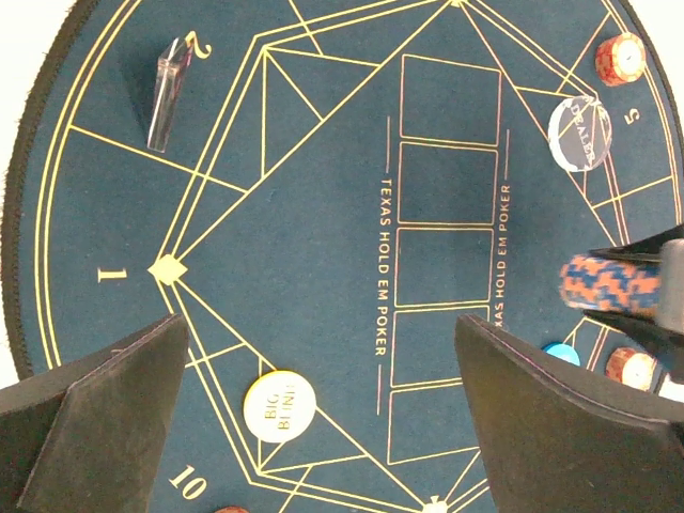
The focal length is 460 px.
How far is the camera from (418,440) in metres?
0.367

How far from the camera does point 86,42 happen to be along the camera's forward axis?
260 mm

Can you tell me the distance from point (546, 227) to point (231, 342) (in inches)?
10.99

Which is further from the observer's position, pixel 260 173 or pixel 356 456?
pixel 356 456

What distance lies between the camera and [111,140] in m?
0.269

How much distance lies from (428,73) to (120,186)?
230mm

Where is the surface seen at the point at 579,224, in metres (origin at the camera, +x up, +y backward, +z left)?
(0.028, -0.412, -0.211)

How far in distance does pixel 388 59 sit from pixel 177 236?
7.60 inches

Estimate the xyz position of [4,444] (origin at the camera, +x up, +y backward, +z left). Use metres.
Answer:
(-0.026, -0.063, 0.048)

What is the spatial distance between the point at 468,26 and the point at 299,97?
15.0 centimetres

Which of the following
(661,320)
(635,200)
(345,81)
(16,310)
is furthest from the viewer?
(635,200)

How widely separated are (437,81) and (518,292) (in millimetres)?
185

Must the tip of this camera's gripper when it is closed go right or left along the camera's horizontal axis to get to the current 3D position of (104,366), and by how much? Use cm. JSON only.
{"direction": "left", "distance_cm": 4.4}

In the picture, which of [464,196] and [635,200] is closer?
[464,196]

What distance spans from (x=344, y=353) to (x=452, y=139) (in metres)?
0.182

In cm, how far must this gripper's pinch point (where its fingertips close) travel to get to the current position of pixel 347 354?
19.6

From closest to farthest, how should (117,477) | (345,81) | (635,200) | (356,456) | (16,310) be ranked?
1. (117,477)
2. (16,310)
3. (345,81)
4. (356,456)
5. (635,200)

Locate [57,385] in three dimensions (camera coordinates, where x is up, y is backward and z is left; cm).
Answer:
(-2.4, -8.4, 5.3)

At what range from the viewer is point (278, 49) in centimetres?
30.2

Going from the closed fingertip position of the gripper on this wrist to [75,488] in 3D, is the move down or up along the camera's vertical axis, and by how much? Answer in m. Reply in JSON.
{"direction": "down", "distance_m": 0.021}

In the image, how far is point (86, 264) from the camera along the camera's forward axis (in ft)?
0.882

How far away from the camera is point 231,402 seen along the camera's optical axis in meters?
0.308

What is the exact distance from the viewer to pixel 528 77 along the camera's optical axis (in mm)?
379

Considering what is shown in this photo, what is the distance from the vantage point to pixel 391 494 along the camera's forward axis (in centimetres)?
36.1

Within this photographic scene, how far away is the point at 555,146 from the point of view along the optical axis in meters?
0.391

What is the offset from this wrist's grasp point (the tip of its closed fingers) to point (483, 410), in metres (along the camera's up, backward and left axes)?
(-0.021, 0.025, -0.044)

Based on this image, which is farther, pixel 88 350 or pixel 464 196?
pixel 464 196
